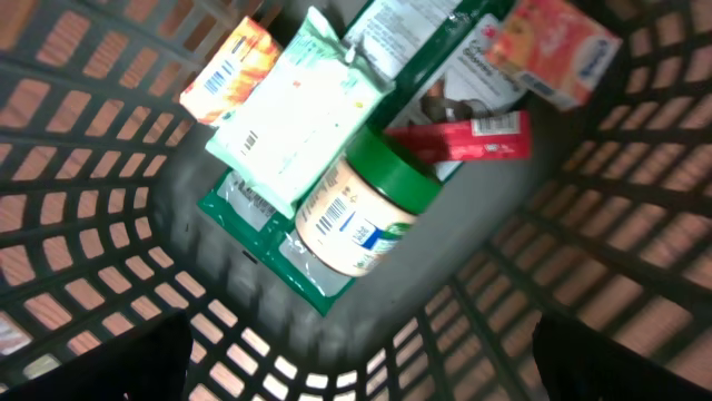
Q: If the picture stays fixed, which way must the frame move to put the orange box at (554, 49) in the centre, right or left?
A: right
Q: Would packing the red stick packet at (493, 138) away shrink the tally of items right of the gripper in the camera's view?
A: yes
Q: To measure how far the red stick packet at (493, 138) is from the gripper, holding the tape's zero end at the red stick packet at (493, 138), which way would the tape run as seen from the camera, right or left?
A: left
